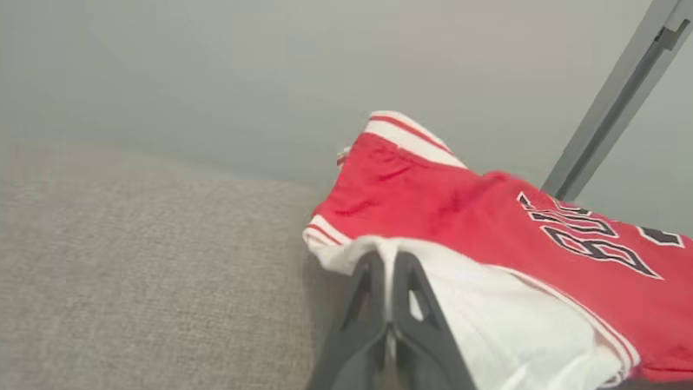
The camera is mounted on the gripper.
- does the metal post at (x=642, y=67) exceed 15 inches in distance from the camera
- Yes.
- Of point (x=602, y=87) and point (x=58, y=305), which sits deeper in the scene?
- Point (x=602, y=87).
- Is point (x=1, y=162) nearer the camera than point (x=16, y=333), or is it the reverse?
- Point (x=16, y=333).
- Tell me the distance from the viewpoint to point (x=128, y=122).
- 21.8 inches.
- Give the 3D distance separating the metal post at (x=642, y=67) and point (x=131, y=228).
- 22.1 inches.
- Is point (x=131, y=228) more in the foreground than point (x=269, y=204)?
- Yes.
